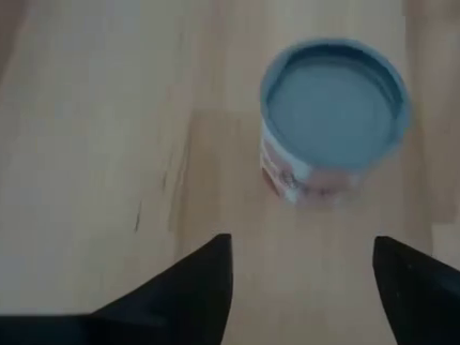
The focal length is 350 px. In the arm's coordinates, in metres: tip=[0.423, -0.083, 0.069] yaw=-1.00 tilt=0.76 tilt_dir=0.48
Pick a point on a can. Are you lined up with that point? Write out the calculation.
Can: at (333, 110)
Where the gripper would land if lowered straight down: (288, 288)
Gap right in the picture ≈ 0.014 m
Gap up in the picture ≈ 0.067 m
Picture right, in the arm's axes = (cos(yaw), sin(yaw)) = (cos(-1.00), sin(-1.00)) = (0.540, -0.841)
Picture up, in the arm's axes = (-sin(yaw), cos(yaw)) = (0.841, 0.540)
Move = gap right · picture right + gap up · picture up = 0.014 · (0.540, -0.841) + 0.067 · (0.841, 0.540) = (0.064, 0.024) m
New position = tip + move = (0.423, -0.083) + (0.064, 0.024) = (0.487, -0.059) m
Distance to move = √(0.064² + 0.024²) = 0.068 m
Lined up (within 0.02 m)? 0.068 ≥ 0.02, so no
